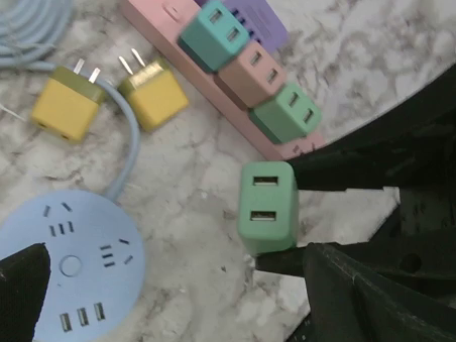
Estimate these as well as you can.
Would moving the gripper to the right take it toward the teal plug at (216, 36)?
A. Yes
B. No
A. Yes
Would the fingertips undershoot the level of the teal plug were the gripper moved 400 millimeters forward along its axis?
A. No
B. Yes
A. No
